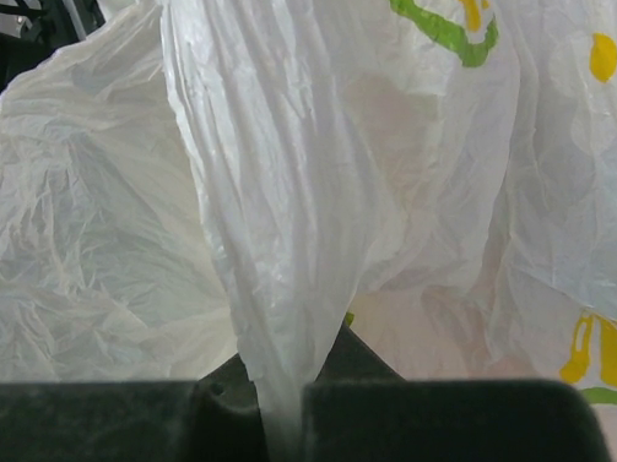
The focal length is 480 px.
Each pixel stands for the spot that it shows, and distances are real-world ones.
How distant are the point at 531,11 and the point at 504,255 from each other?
10.9 cm

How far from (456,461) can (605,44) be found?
22.2cm

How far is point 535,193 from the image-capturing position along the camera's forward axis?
0.666 ft

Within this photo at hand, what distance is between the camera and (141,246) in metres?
0.21

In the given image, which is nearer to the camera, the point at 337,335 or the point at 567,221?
the point at 337,335

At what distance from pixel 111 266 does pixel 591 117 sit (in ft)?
0.69

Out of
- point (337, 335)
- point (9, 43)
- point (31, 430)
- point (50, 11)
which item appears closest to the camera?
point (31, 430)

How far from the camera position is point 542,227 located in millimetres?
201

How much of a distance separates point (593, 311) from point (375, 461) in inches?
7.89

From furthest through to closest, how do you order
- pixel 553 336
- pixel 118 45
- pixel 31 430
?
pixel 118 45 → pixel 553 336 → pixel 31 430

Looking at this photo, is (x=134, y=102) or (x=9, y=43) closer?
(x=134, y=102)

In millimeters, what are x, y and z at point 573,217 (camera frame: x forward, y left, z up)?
(197, -112, 6)

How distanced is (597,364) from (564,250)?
0.05m

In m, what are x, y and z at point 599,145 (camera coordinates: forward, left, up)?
(0.193, -0.121, 0.036)

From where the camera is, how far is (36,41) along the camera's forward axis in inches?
19.00

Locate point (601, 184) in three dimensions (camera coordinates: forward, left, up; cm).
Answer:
(19.2, -12.2, 1.9)

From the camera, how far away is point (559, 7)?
205 millimetres

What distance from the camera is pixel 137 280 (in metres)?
0.21

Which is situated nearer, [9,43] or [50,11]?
[9,43]

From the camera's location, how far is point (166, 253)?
0.21 m

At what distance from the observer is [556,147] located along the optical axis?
20.0cm

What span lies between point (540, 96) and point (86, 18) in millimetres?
417

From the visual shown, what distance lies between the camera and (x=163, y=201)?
21.1 cm
